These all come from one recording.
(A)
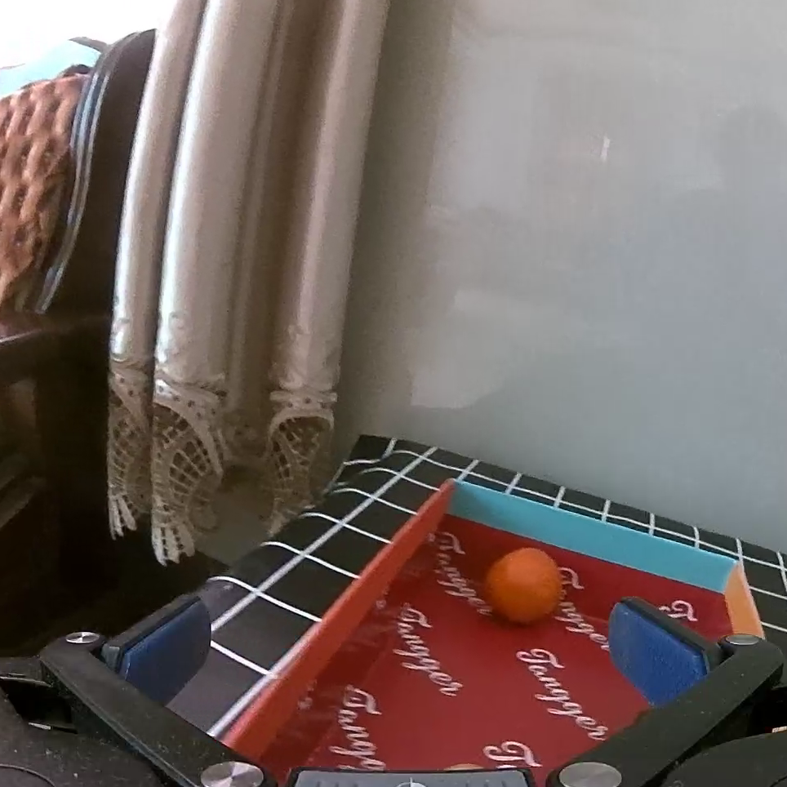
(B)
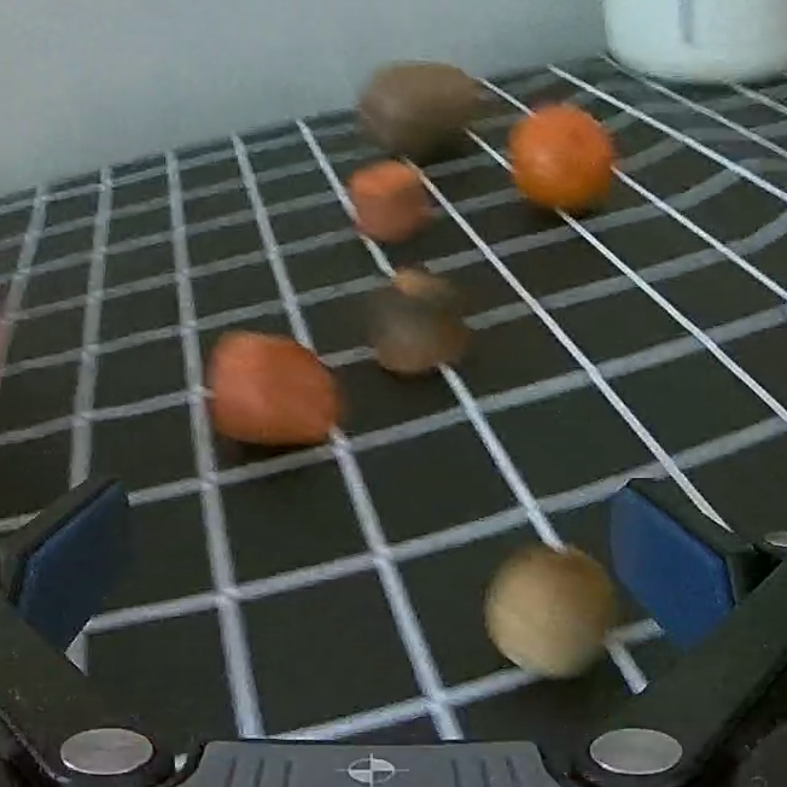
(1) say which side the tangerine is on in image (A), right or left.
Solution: right
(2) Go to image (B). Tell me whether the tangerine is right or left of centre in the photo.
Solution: right
